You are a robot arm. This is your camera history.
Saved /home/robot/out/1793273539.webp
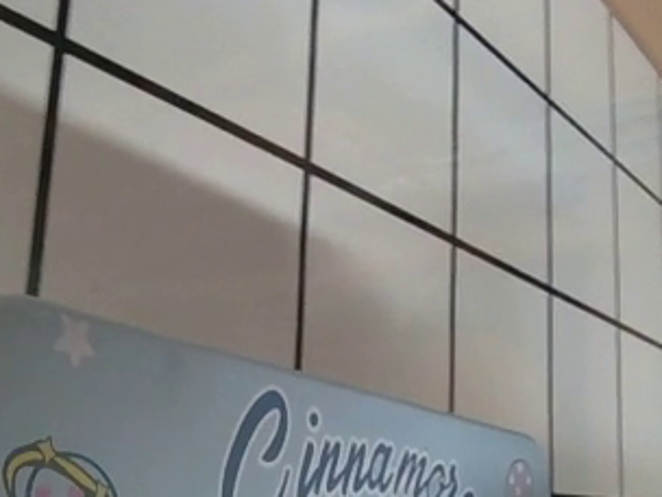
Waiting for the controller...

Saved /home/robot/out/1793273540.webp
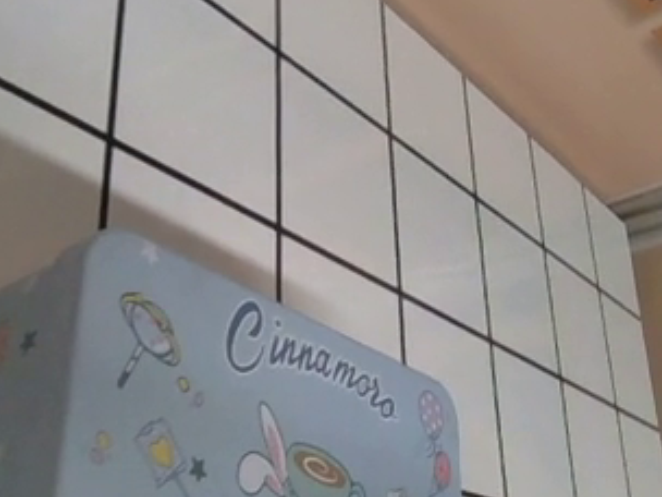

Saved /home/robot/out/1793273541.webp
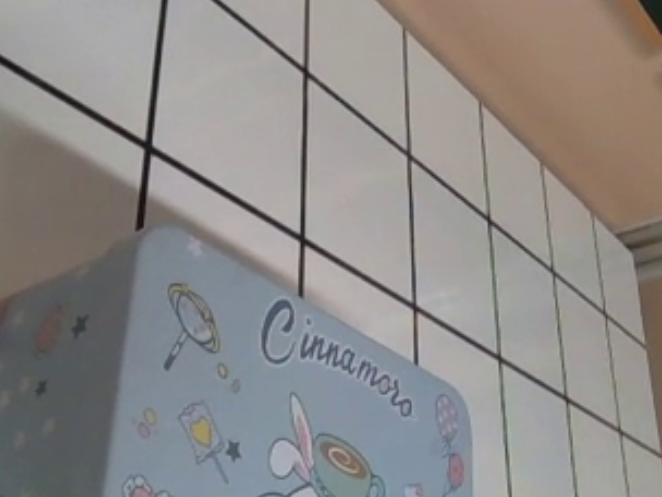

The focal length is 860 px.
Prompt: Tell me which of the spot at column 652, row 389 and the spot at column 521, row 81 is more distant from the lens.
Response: That would be the spot at column 652, row 389.

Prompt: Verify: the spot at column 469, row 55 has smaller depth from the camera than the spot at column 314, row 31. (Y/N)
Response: N

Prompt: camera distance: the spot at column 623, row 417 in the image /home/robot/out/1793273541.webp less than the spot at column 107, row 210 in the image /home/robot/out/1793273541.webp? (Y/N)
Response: N

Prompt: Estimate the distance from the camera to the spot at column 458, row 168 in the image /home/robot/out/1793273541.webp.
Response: The camera is 59.0 centimetres from the spot at column 458, row 168 in the image /home/robot/out/1793273541.webp.

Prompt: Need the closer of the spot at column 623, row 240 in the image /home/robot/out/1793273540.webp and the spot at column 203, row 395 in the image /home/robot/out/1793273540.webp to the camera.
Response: Closer: the spot at column 203, row 395 in the image /home/robot/out/1793273540.webp

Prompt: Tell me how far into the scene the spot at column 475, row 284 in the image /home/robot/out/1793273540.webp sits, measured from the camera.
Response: Depth: 55.2 centimetres.

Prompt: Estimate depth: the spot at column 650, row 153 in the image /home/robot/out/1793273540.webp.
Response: I'd estimate 81.1 centimetres.

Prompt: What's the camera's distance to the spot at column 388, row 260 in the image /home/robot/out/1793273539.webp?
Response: Around 31.9 centimetres.

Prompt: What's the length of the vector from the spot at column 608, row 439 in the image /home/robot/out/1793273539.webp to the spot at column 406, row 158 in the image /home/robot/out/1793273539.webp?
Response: About 23.8 centimetres.

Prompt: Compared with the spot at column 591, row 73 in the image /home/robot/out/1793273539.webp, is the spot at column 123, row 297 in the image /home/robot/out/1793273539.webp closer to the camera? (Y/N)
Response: Y

